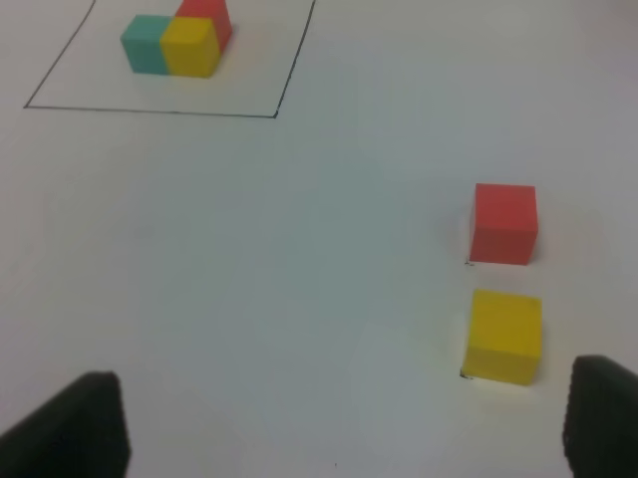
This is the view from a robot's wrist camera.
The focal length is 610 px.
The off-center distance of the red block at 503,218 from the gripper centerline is 12.8cm right.
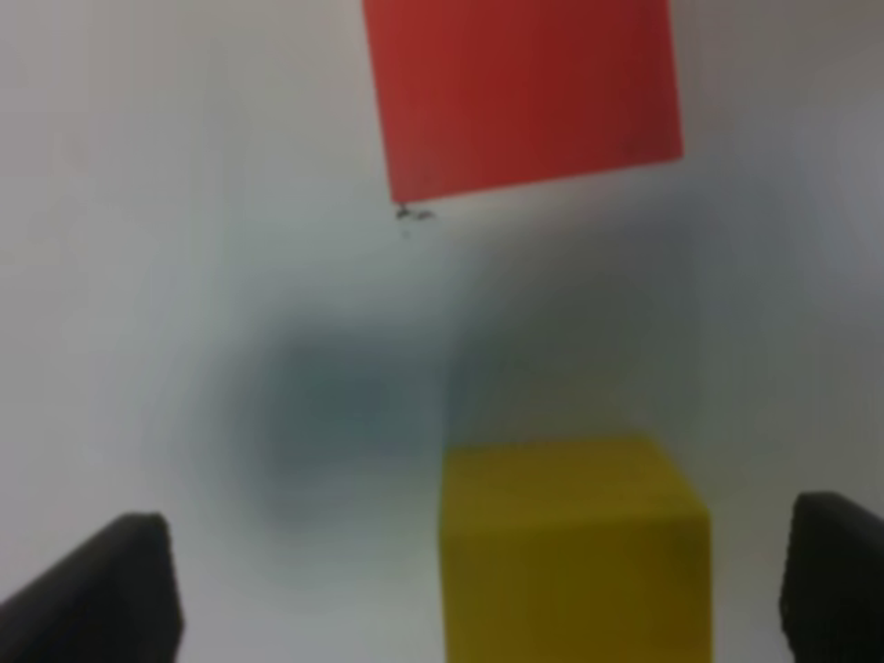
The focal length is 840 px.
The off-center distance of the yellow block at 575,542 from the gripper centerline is 1.7cm right.
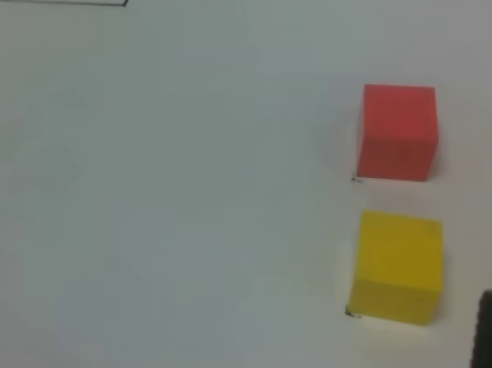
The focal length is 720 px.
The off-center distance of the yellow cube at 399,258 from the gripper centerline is 11.2cm right.
